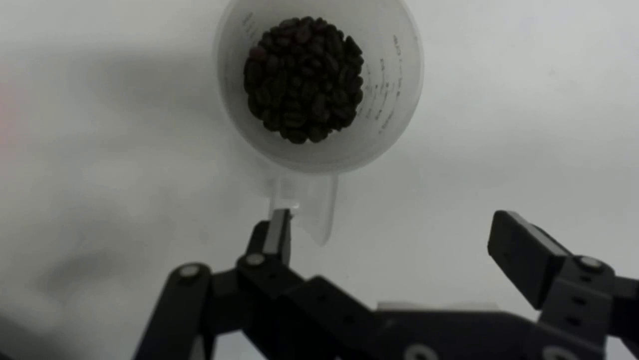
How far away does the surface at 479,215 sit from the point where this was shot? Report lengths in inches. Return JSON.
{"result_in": 10.1}
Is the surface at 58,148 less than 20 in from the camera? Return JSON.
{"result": true}
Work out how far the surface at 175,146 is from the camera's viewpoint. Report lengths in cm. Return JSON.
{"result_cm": 23.2}
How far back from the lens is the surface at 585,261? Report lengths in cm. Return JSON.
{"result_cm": 11.8}
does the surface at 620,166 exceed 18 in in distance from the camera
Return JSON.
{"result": false}
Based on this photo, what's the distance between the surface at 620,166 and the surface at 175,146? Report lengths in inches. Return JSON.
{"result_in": 12.3}
